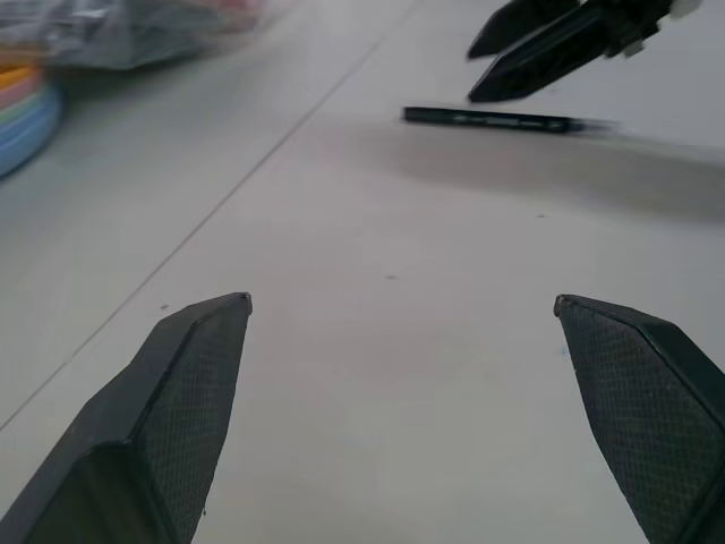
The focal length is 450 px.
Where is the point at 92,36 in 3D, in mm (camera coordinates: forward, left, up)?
(292, 179, 157)

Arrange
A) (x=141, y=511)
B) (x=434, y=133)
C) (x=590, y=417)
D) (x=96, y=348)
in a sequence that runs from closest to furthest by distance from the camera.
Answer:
1. (x=141, y=511)
2. (x=590, y=417)
3. (x=96, y=348)
4. (x=434, y=133)

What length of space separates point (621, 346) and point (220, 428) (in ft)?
0.244

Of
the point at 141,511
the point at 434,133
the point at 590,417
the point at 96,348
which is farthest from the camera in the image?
the point at 434,133

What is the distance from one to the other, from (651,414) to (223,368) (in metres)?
0.074

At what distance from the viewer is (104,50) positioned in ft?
0.993

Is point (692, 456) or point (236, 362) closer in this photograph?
point (692, 456)

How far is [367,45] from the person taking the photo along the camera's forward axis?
451mm

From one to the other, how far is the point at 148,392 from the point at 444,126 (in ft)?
0.991

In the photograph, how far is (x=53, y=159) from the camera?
0.320 m

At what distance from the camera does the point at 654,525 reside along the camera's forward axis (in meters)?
0.068

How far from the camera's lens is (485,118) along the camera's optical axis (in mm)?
313

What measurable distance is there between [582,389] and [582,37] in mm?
203

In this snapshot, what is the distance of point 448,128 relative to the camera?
12.62 inches

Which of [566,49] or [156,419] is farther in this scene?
[566,49]

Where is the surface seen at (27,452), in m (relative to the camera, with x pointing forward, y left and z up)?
(0.174, 0.132, -0.071)

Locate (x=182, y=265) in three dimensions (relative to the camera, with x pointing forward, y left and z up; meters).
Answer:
(0.243, 0.098, 0.004)

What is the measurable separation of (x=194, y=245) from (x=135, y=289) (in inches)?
1.58

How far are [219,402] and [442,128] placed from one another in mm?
284

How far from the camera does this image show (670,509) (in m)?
0.066

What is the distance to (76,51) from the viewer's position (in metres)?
0.292

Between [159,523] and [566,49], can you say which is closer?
[159,523]

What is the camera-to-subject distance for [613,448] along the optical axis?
0.080 metres
